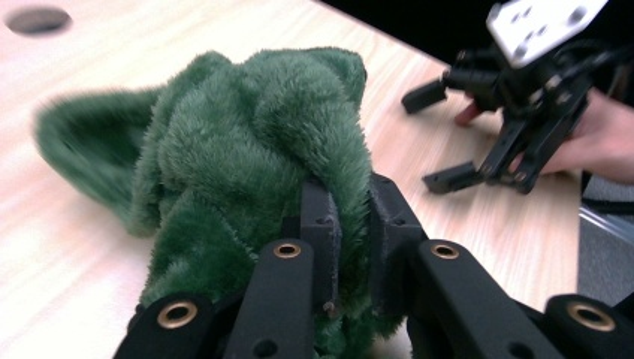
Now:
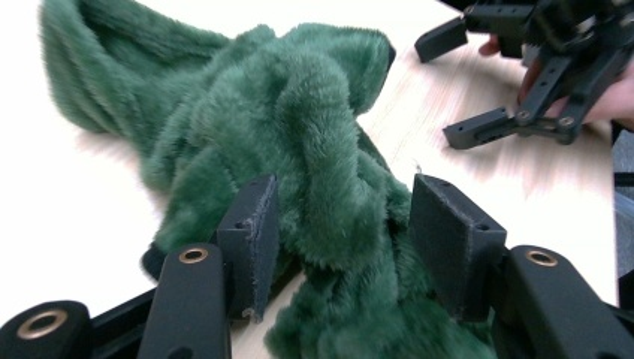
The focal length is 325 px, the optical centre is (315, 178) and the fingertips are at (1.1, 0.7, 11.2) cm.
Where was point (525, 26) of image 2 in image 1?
[492, 89]
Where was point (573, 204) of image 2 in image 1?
[540, 242]
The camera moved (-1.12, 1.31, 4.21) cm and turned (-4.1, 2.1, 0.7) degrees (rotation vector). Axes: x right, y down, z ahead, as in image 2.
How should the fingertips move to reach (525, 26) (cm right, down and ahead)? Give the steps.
In image 1: (492, 89)
Lens distortion: small
Corrected for the turn = (492, 89) rotated by (4.1, -2.1, -0.7) degrees = (479, 63)
Parallax in x = 479 − 525 = -46 px
Pixels from centre = 479 − 315 = 164 px
Depth = (focal length × move right − pixels from centre × move ahead) ÷ parallax = (325 × (-1.12) − 164 × 4.21) ÷ (-46) = (-364 − 690.44) ÷ (-46) = -1054.44 ÷ (-46) = 22.9 cm
Right of the camera ≈ 15.0 cm
Down from the camera ≈ -10.9 cm
From the fingertips = (right, down, depth) − fingertips = (15.0, -10.9, 22.9) − (1.1, 0.7, 11.2) = (13.9, -11.6, 11.7) cm
Would closing now pinch that exact spot? no
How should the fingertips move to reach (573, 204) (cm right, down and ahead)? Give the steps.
In image 1: (540, 242)
Lens distortion: small
Corrected for the turn = (540, 242) rotated by (4.1, -2.1, -0.7) degrees = (521, 214)
Parallax in x = 521 − 573 = -52 px
Pixels from centre = 521 − 315 = 206 px
Depth = (focal length × move right − pixels from centre × move ahead) ÷ parallax = (325 × (-1.12) − 206 × 4.21) ÷ (-52) = (-364 − 867.26) ÷ (-52) = -1231.26 ÷ (-52) = 23.7 cm
Right of the camera ≈ 19.1 cm
Down from the camera ≈ 1.9 cm
From the fingertips = (right, down, depth) − fingertips = (19.1, 1.9, 23.7) − (1.1, 0.7, 11.2) = (18.0, 1.2, 12.5) cm
Would closing now pinch that exact spot? no
